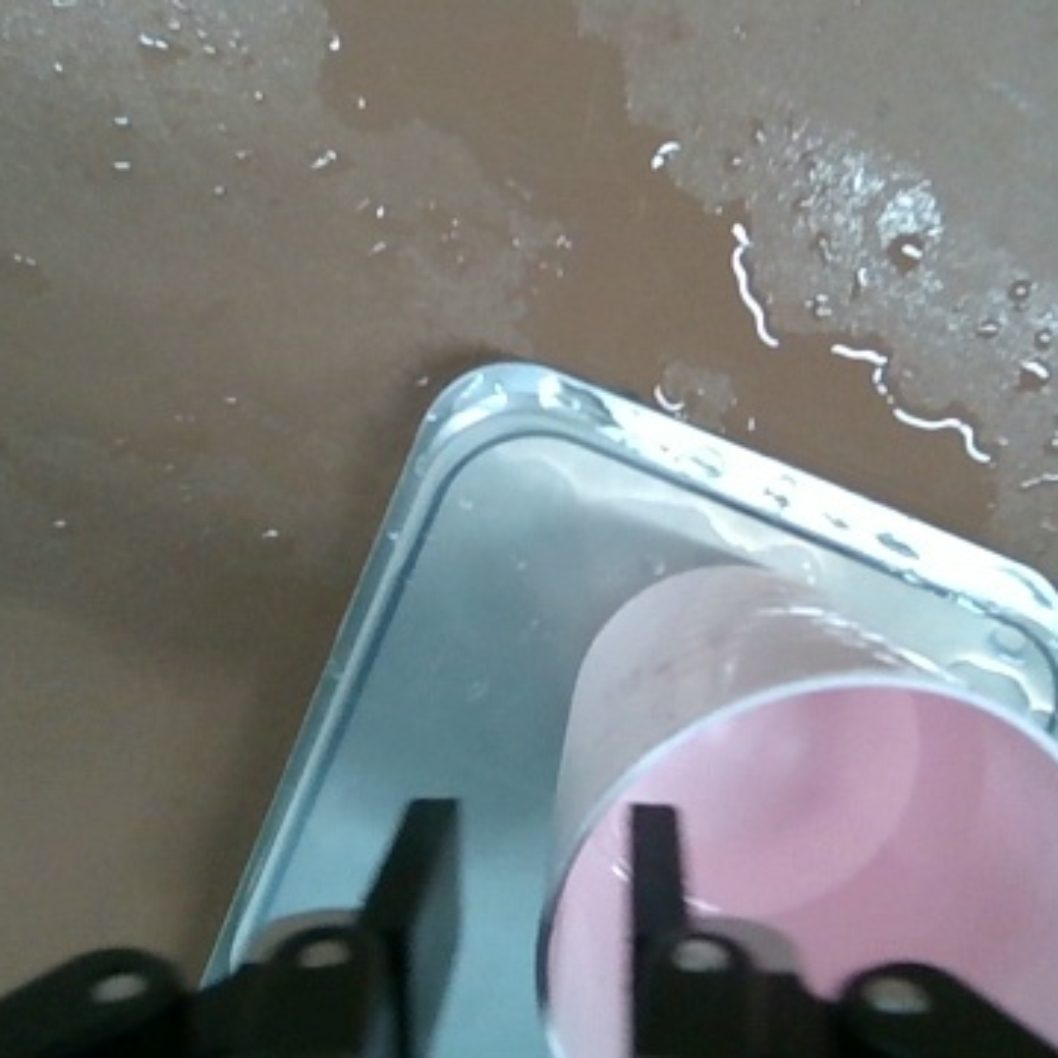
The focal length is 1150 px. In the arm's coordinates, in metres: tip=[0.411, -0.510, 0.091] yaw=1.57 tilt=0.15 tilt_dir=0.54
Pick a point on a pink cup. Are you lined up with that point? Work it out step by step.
Pink cup: at (876, 814)
Spot straight below the gripper: (541, 913)
Gap right in the image: about 0.067 m
Gap up in the image: about -0.020 m, after correcting for the viewing angle (in raw pixels, the point is above the landing spot)
Image right, in the arm's axes = (cos(yaw), sin(yaw)) = (cos(1.57), sin(1.57)) = (0.001, 1.000)
Image up, in the arm's axes = (-sin(yaw), cos(yaw)) = (-1.000, 0.001)
Move = gap right * image right + gap up * image up = 0.067 * (0.001, 1.000) + (-0.020) * (-1.000, 0.001) = (0.020, 0.067) m
Goal = tip + move = (0.411, -0.510) + (0.020, 0.067) = (0.431, -0.443) m
Distance to move = sqrt(0.020^2 + 0.067^2) = 0.070 m
Lined up (within 0.02 m)? 0.070 >= 0.02, so no
